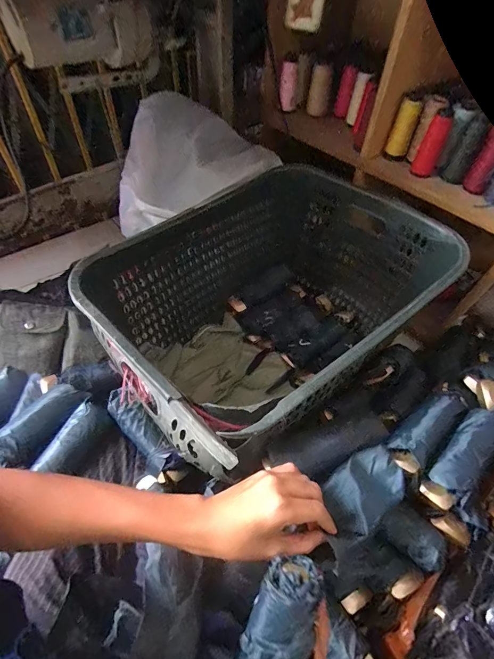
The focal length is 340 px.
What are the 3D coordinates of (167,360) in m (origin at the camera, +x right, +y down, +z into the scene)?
(-0.169, 0.065, 0.733)

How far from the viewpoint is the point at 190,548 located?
0.31 m

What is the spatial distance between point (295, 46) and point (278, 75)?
0.210 feet

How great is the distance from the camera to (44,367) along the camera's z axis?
0.68 metres

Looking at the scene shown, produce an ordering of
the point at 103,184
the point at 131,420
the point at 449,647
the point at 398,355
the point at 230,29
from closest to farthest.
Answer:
the point at 449,647 → the point at 131,420 → the point at 398,355 → the point at 230,29 → the point at 103,184

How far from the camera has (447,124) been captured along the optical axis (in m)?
0.63

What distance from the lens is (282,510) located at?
11.75 inches

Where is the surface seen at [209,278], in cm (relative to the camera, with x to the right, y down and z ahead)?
(-8.2, -11.2, 74.8)

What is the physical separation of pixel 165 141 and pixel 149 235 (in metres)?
0.31

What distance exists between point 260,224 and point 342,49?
0.44 meters

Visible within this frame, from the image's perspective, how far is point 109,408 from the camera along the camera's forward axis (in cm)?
56.8

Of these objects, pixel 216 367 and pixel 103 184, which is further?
pixel 103 184

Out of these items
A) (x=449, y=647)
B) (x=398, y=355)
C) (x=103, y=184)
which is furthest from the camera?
(x=103, y=184)

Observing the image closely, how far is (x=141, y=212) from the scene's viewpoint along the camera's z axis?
2.450 feet

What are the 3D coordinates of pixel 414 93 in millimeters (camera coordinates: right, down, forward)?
(311, -439, 639)

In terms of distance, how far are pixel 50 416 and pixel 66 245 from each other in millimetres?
687

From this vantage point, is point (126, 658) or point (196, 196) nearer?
point (126, 658)

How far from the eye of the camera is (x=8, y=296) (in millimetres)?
690

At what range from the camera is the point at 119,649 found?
38.0 centimetres

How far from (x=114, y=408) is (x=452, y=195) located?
74.3 cm

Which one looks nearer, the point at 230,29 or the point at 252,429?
the point at 252,429

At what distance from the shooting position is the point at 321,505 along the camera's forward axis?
1.049ft

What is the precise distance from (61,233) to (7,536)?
102.0 centimetres
